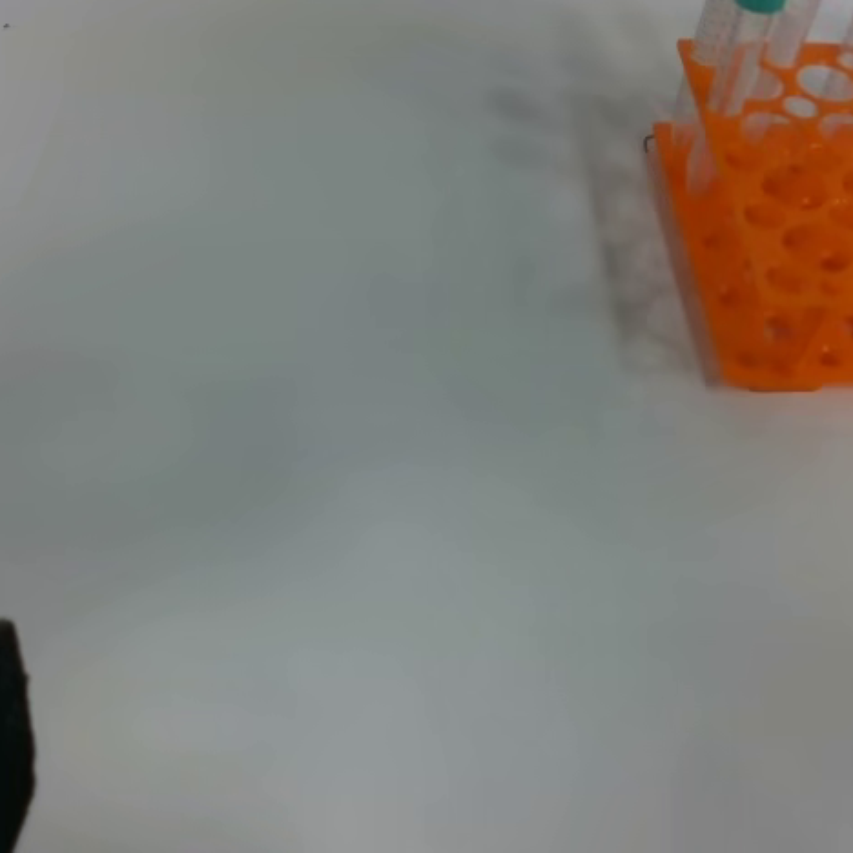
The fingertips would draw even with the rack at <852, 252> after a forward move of 31 cm.
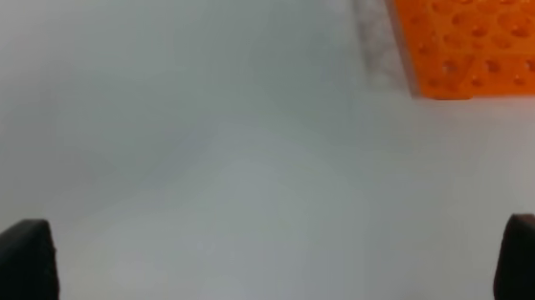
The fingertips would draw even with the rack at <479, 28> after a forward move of 32 cm.
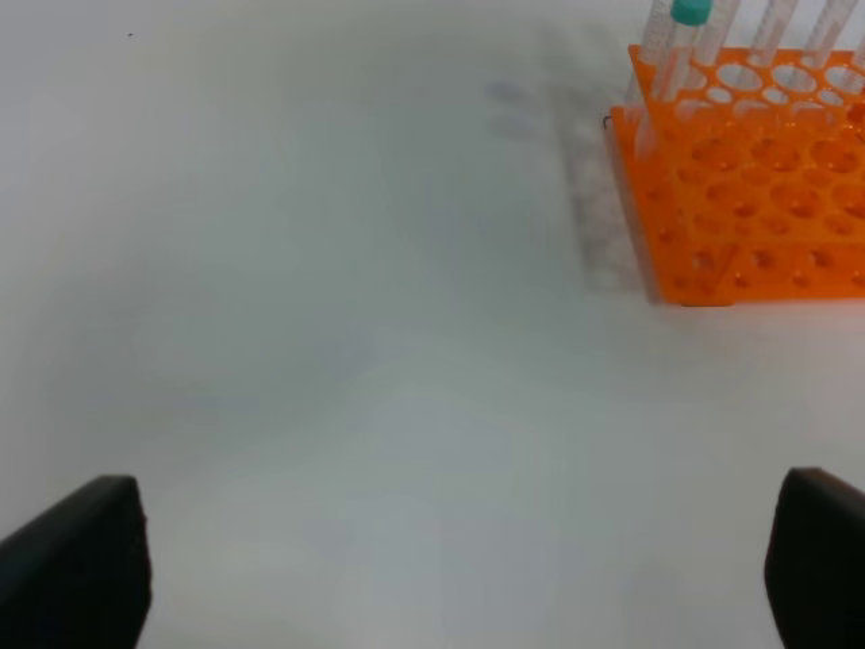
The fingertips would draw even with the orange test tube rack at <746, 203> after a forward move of 32 cm.
